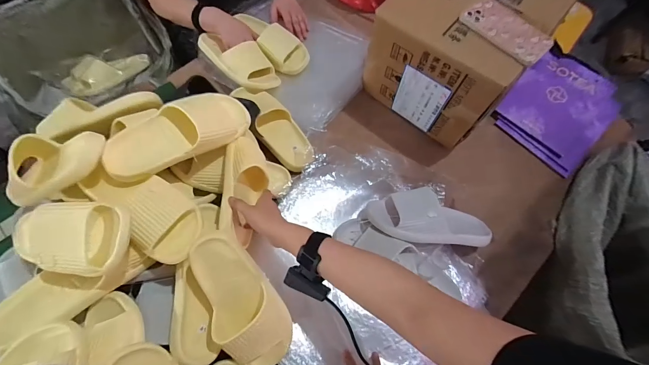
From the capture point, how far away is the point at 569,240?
1.990 feet

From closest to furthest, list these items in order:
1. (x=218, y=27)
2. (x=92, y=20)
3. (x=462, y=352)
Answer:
(x=462, y=352), (x=218, y=27), (x=92, y=20)

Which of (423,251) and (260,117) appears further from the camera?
(260,117)

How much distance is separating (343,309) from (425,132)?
439mm

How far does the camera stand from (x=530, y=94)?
2.366ft

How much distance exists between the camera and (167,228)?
1.517 ft

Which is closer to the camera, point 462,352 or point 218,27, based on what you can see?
point 462,352

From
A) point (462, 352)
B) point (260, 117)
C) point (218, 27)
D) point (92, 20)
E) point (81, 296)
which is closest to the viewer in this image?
point (462, 352)

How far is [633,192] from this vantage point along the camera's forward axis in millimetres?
591

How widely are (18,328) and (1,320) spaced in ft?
0.08

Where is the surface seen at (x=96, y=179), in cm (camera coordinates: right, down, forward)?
(-37.8, -0.4, 50.0)

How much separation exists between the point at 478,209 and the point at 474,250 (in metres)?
0.09

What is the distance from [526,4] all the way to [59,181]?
0.94 meters

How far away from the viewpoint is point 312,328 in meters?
0.55

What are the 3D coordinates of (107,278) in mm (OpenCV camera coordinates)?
(-322, 143, 448)

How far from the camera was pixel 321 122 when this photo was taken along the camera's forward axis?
71.9 cm

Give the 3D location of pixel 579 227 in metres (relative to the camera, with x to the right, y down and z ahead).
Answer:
(0.510, 0.090, 0.603)

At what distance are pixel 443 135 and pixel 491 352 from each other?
1.696 ft

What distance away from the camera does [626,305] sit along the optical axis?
2.557ft

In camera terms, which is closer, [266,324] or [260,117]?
[266,324]

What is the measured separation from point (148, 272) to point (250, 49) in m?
0.54

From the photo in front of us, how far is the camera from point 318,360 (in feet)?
1.69

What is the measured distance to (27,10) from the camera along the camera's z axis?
840mm
